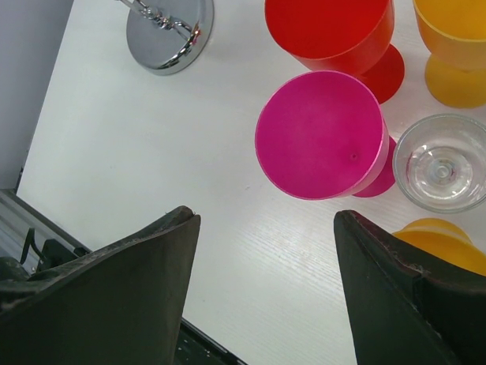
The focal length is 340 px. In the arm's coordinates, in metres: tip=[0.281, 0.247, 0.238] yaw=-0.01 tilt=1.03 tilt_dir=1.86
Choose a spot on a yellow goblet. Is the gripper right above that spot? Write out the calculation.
Yellow goblet: pixel (484, 23)
Going straight down, the gripper lands at: (365, 208)
Offset right in the image ≈ 0.103 m
Offset up in the image ≈ 0.133 m
Image right, in the arm's axes = (cos(yaw), sin(yaw)) = (cos(-0.01), sin(-0.01)) = (1.000, -0.010)
Image up, in the arm's axes = (-sin(yaw), cos(yaw)) = (0.010, 1.000)
Move = offset right * image right + offset up * image up = 0.103 * (1.000, -0.010) + 0.133 * (0.010, 1.000) = (0.104, 0.132) m
Target = tip + move = (0.281, 0.247) + (0.104, 0.132) = (0.385, 0.379) m
Length of the move = sqrt(0.104^2 + 0.132^2) = 0.168 m
Lined up (within 0.02 m)? 0.168 >= 0.02, so no
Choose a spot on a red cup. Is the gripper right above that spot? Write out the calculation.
Red cup: pixel (330, 21)
Going straight down, the gripper lands at: (365, 208)
Offset right in the image ≈ 0.007 m, ignoring height (the point only appears left of the landing spot because of the viewpoint)
Offset up in the image ≈ 0.129 m
Image right, in the arm's axes = (cos(yaw), sin(yaw)) = (cos(-0.01), sin(-0.01)) = (1.000, -0.010)
Image up, in the arm's axes = (-sin(yaw), cos(yaw)) = (0.010, 1.000)
Move = offset right * image right + offset up * image up = 0.007 * (1.000, -0.010) + 0.129 * (0.010, 1.000) = (0.008, 0.129) m
Target = tip + move = (0.281, 0.247) + (0.008, 0.129) = (0.289, 0.376) m
Length of the move = sqrt(0.008^2 + 0.129^2) = 0.129 m
Lined up (within 0.02 m)? 0.129 >= 0.02, so no
